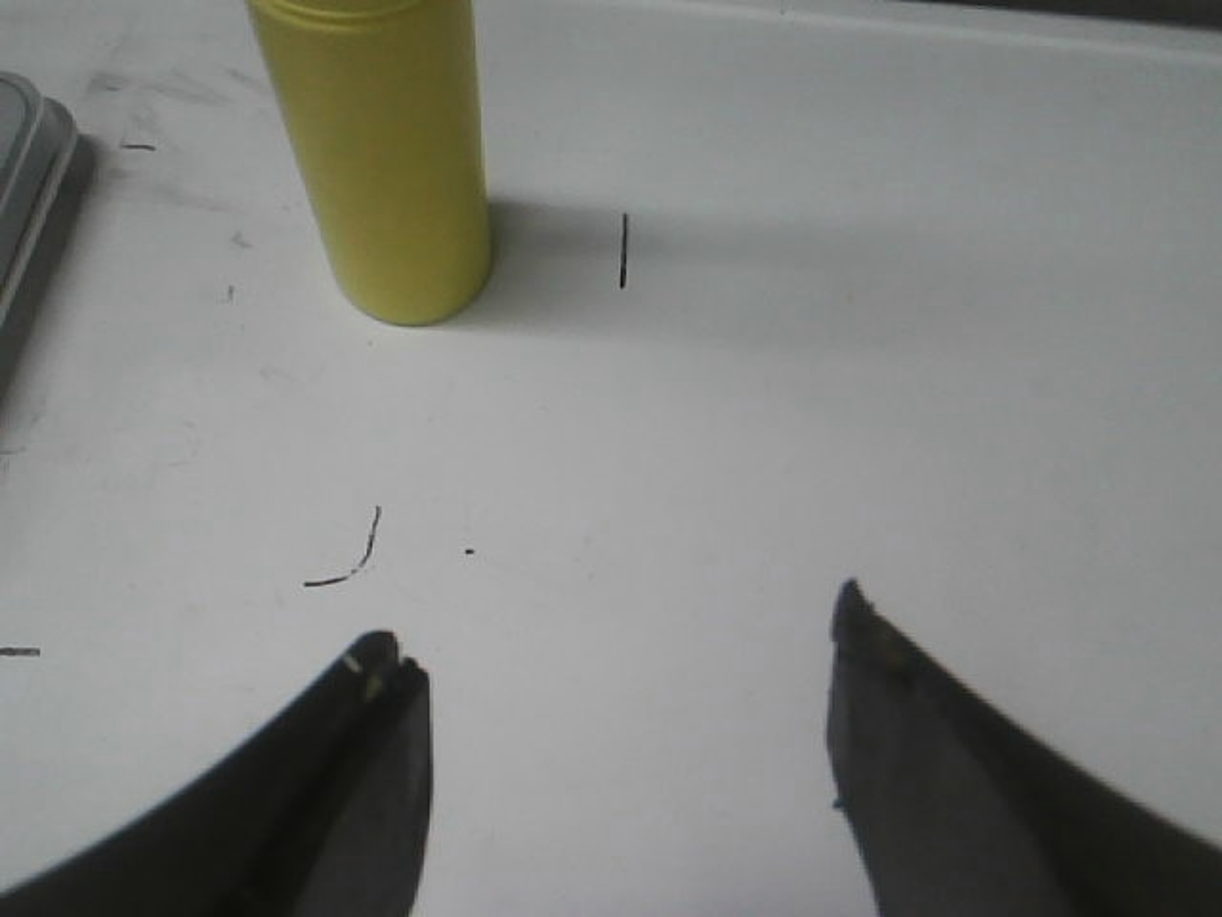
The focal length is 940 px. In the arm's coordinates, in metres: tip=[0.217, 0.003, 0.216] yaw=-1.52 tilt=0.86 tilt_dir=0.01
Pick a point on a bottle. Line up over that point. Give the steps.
Bottle: pixel (375, 81)
Spot straight below the gripper: (600, 851)
Offset right in the picture ~ -0.063 m
Offset up in the picture ~ 0.186 m
Picture right, in the arm's axes = (cos(yaw), sin(yaw)) = (cos(-1.52), sin(-1.52)) = (0.051, -0.999)
Picture up, in the arm's axes = (-sin(yaw), cos(yaw)) = (0.999, 0.051)
Move = offset right * picture right + offset up * picture up = -0.063 * (0.051, -0.999) + 0.186 * (0.999, 0.051) = (0.183, 0.072) m
New position = tip + move = (0.217, 0.003) + (0.183, 0.072) = (0.400, 0.075) m
Length of the move = sqrt(0.183**2 + 0.072**2) = 0.197 m
Lined up before moving (within 0.02 m)? 0.197 >= 0.02, so no
